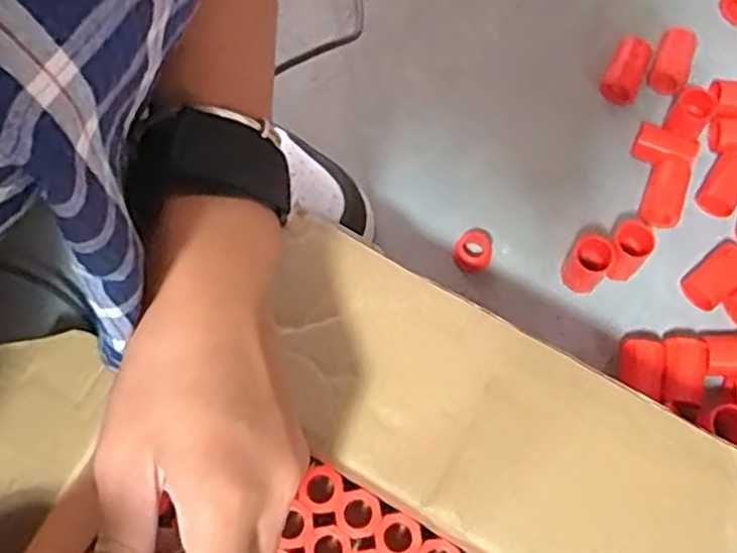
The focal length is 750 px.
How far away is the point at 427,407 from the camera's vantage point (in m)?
0.354

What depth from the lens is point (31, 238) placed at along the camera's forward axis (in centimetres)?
49.3

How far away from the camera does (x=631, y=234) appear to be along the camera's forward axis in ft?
1.495

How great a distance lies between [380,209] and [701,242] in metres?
0.206

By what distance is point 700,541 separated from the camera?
1.086 feet

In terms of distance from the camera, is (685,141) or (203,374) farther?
(685,141)

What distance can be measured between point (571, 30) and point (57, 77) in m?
0.476

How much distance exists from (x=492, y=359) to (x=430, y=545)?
0.107 m

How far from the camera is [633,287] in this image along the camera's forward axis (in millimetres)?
473

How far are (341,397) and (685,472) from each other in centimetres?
16.0

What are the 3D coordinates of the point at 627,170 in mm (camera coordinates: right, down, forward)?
(169, -70, 492)

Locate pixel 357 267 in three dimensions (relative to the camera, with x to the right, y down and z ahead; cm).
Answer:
(-0.6, -0.4, 38.4)

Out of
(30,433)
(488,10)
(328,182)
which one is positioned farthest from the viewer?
(488,10)

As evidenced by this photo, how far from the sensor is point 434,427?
0.350 meters

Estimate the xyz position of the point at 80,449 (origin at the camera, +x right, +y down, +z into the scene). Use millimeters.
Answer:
(-137, 82, 357)

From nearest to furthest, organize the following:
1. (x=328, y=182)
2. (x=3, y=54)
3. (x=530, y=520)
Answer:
(x=3, y=54)
(x=530, y=520)
(x=328, y=182)

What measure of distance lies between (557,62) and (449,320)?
0.249m

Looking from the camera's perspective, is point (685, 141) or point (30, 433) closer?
point (30, 433)

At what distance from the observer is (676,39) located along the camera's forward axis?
0.509m

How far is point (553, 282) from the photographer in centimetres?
47.3

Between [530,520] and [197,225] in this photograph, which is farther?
[530,520]

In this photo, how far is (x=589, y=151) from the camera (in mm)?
501

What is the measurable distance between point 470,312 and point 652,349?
134 millimetres
